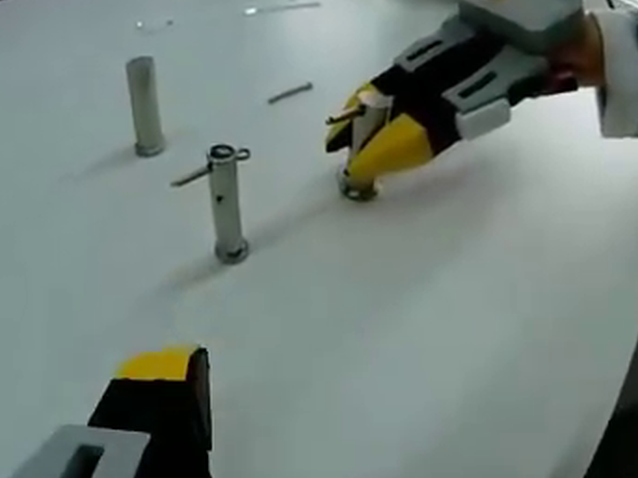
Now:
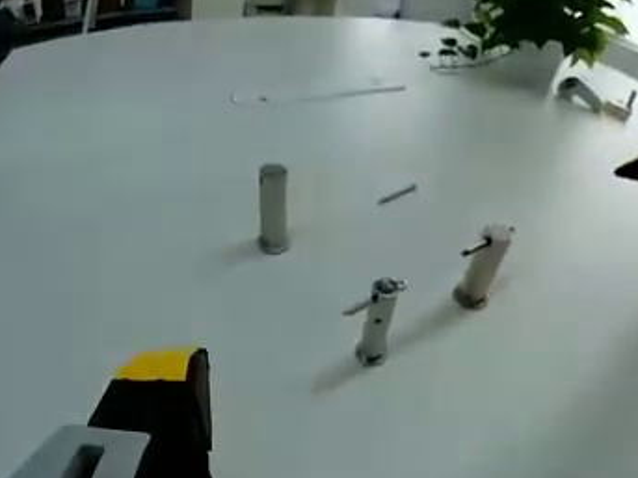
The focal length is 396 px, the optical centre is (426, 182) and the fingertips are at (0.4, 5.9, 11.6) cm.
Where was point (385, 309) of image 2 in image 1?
[225, 181]
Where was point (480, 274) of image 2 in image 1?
[355, 148]
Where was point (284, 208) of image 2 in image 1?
[154, 104]
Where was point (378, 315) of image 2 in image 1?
[218, 189]
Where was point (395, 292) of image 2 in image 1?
[232, 159]
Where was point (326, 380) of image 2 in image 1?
[179, 282]
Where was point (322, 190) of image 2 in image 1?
[211, 96]
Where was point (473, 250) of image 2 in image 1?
[341, 118]
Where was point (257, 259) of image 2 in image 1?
[131, 165]
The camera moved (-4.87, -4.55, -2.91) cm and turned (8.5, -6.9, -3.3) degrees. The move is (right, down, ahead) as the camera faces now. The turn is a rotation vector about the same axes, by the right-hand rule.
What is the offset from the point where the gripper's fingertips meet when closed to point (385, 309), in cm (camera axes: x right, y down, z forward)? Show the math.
Match in image 1: (225, 181)
Lens distortion: too large to triangulate
Depth ≈ 19.2 cm
Right of the camera ≈ -2.1 cm
Down from the camera ≈ 6.4 cm
Offset = (right, down, depth) - fingertips = (-2.1, 6.4, 19.2) - (0.4, 5.9, 11.6) = (-2.5, 0.5, 7.6) cm
Between the fingers? no
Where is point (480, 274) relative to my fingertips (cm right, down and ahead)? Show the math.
Match in image 1: (355, 148)
Lens distortion: small
With the camera's turn undone = (355, 148) rotated by (-8.5, 6.9, 3.3) degrees = (404, 204)
Parallax in x = 404 - 480 = -76 px
Pixels from centre = 404 - 426 = -22 px
Depth = (focal length × move right - pixels from centre × move ahead) / parallax = (396 × (-4.87) - (-22) × (-2.91)) / (-76) = (-1928.52 - 64.02) / (-76) = -1992.54 / (-76) = 26.2 cm
Right of the camera ≈ 3.7 cm
Down from the camera ≈ 6.3 cm
Offset = (right, down, depth) - fingertips = (3.7, 6.3, 26.2) - (0.4, 5.9, 11.6) = (3.3, 0.4, 14.6) cm
Between the fingers? no
